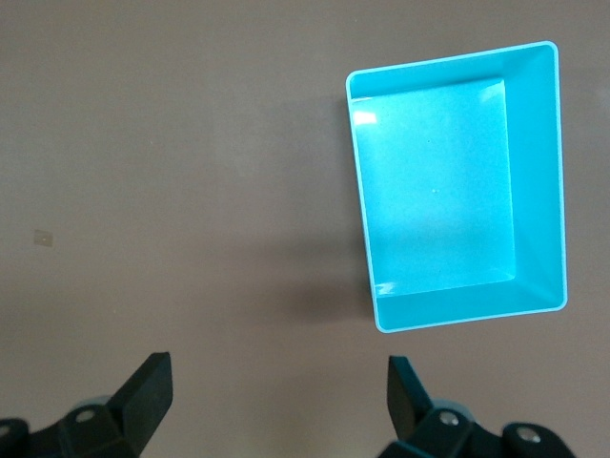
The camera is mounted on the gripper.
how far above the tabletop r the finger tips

39.2 centimeters

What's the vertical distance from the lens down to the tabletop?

54.4 centimeters

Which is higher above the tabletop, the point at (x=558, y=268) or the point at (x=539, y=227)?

the point at (x=558, y=268)

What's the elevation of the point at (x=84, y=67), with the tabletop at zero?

0.0 centimeters

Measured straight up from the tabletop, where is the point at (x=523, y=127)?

3.5 centimeters

